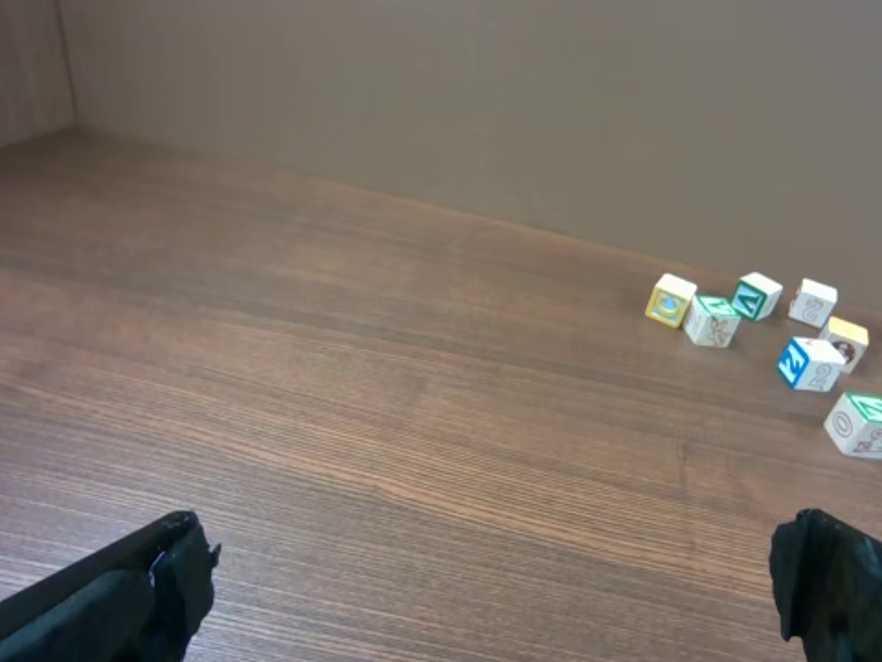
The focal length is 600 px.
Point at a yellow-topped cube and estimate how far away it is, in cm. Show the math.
Pixel: (844, 333)
Edge pixels: (823, 329), (860, 354)
Span in pixels = √((860 - 823)² + (354 - 329)²) = 45 px
True span ≈ 3.4 cm
Depth = focal length × true span / span in pixels = 600 × 3.4 / 45 = 45.3 cm
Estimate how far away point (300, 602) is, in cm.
24.6
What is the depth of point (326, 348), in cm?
39.2
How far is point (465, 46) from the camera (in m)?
0.545
